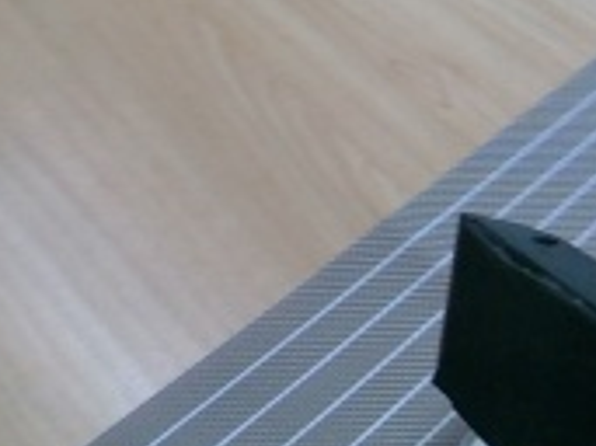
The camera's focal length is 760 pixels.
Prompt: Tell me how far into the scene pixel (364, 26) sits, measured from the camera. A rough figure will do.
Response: approximately 35 cm

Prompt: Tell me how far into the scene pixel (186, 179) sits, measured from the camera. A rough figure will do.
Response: approximately 29 cm

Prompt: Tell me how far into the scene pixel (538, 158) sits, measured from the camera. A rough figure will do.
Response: approximately 33 cm

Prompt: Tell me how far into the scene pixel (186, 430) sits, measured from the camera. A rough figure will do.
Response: approximately 24 cm

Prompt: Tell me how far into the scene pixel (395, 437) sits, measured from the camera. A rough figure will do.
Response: approximately 25 cm

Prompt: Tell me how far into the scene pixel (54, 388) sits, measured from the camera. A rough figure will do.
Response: approximately 23 cm

